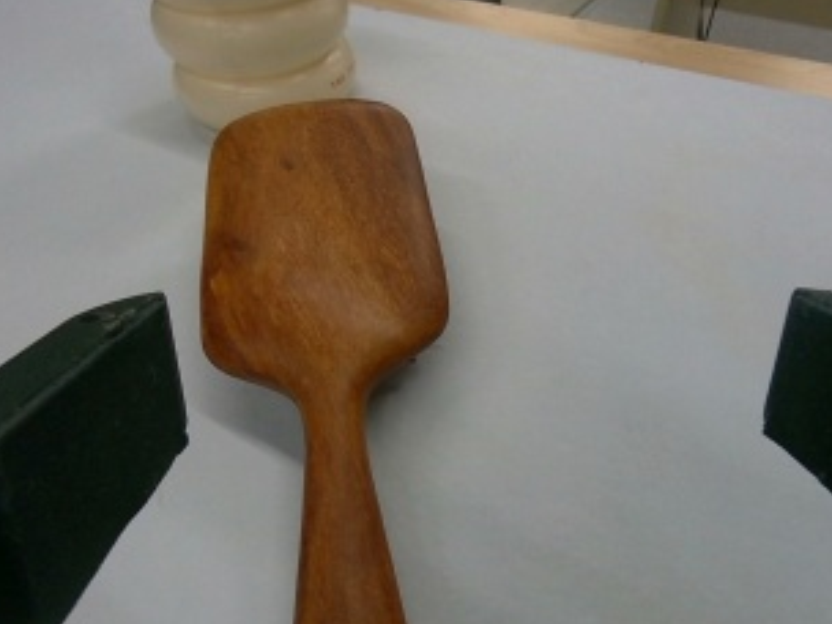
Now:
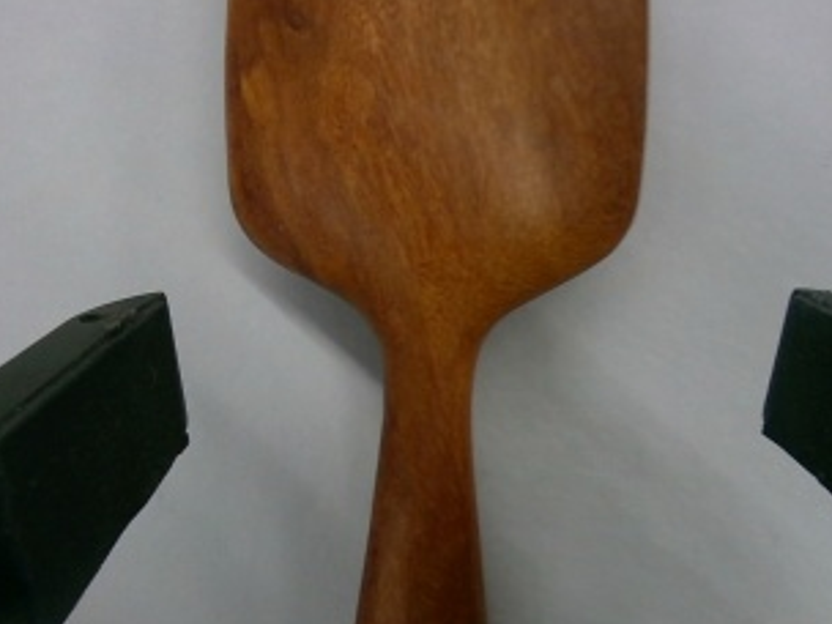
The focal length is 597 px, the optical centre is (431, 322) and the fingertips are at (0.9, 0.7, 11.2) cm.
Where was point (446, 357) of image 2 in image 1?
[341, 399]
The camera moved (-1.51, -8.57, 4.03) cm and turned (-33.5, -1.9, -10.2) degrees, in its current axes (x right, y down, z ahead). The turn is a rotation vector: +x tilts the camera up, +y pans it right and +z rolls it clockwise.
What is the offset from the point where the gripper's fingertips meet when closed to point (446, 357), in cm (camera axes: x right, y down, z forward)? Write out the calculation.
Match in image 1: (341, 399)
Lens distortion: small
Without the rotation = (341, 399) rotated by (33.5, 1.9, 10.2) degrees = (373, 13)
Disparity in y = 13 - 357 = -344 px
Pixels from centre = 13 - 322 = -309 px
Depth = (focal length * move down - pixels from centre * move ahead) / disparity = (597 * (-8.57) - (-309) * 4.03) / (-344) = (-5116.29 - (-1245.27)) / (-344) = -3871.02 / (-344) = 11.3 cm
Right of the camera = (x - centre x) * depth / focal length = (446 - 431) * 11.3 / 597 = 0.3 cm
Down from the camera = (y - centre y) * depth / focal length = (357 - 322) * 11.3 / 597 = 0.7 cm
Offset = (right, down, depth) - fingertips = (0.3, 0.7, 11.3) - (0.9, 0.7, 11.2) = (-0.6, 0.0, 0.1) cm
Is that point where the fingertips would close? yes
